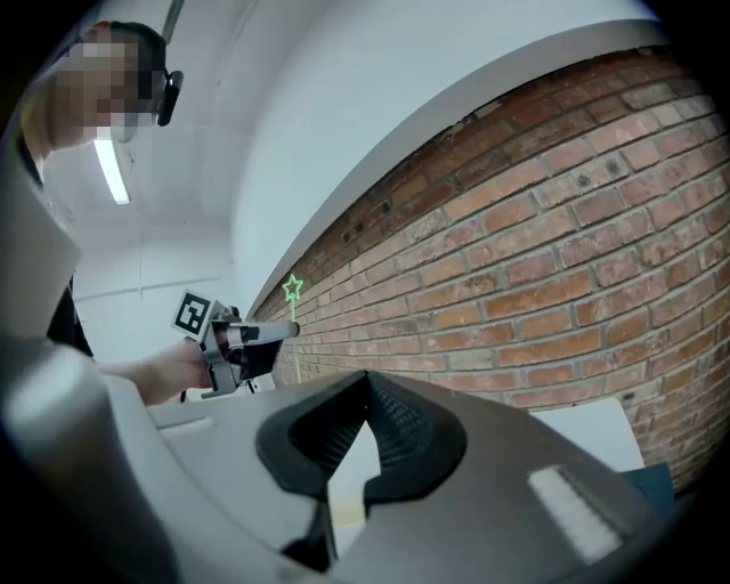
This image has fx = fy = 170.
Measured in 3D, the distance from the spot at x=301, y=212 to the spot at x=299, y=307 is 61.9 centimetres.
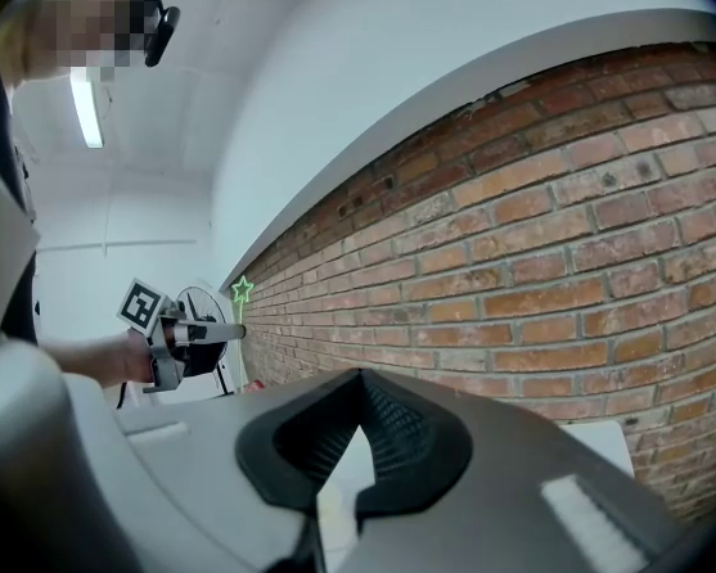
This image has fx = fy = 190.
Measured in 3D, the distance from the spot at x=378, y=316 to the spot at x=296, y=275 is 50.2 centimetres.
